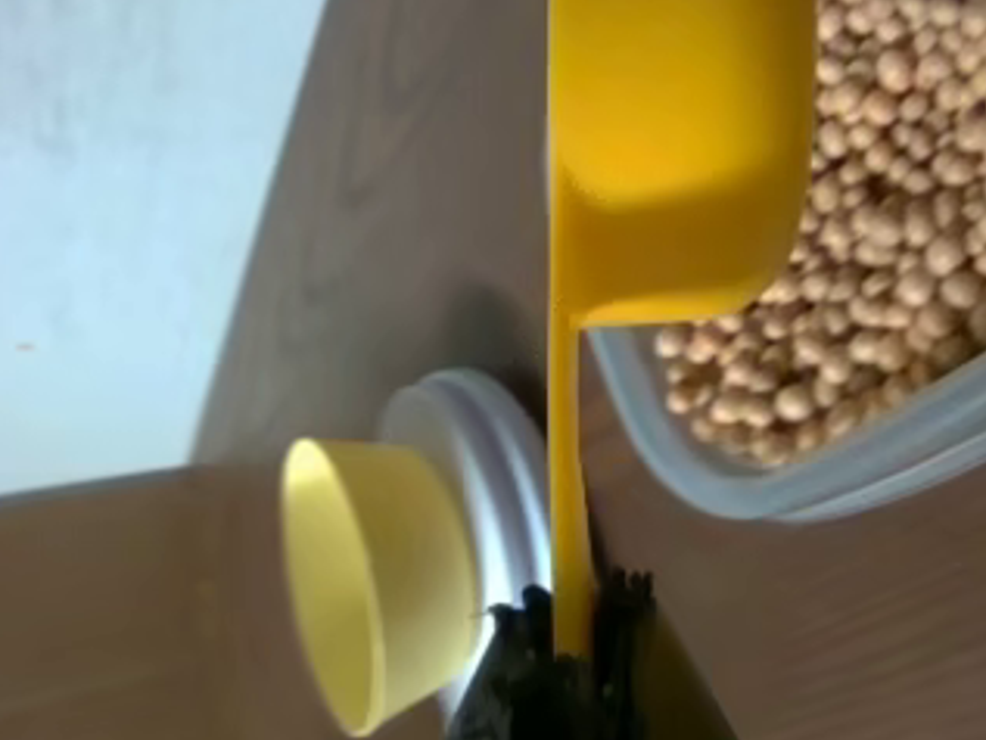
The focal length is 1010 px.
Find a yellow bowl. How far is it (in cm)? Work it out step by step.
Location: (381, 555)
Edges: (359, 443), (404, 709)
Apparent size = sqrt((404 - 359)^2 + (709 - 443)^2) = 270 px
Real size ≈ 10.0 cm
Depth = focal length * real size / apparent size = 1010 * 10.0 / 270 = 37.4 cm
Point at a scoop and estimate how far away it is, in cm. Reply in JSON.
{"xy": [682, 1], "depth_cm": 11.2}
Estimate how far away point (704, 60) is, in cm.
11.2
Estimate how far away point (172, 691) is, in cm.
107.1
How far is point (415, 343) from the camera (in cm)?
52.7
